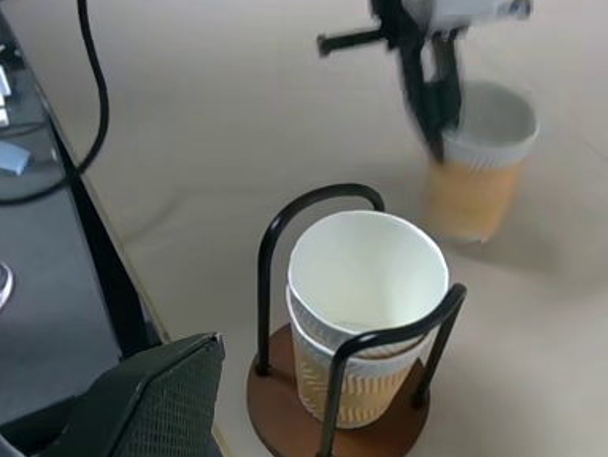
The camera sees the spot at pixel column 550, row 386 at a depth of 35.0cm.
From where the picture was taken, the spot at pixel column 516, row 308 is about 38.6cm away.
The distance between the lens and the spot at pixel column 319, row 419 is 32.2cm.
The spot at pixel column 445, row 359 is at a depth of 35.8cm.
Out of the spot at pixel column 502, row 57 and the spot at pixel column 604, row 289, closest to the camera is the spot at pixel column 604, row 289.
From the viewpoint of this photo, the spot at pixel column 569, row 329 is 37.8cm away.
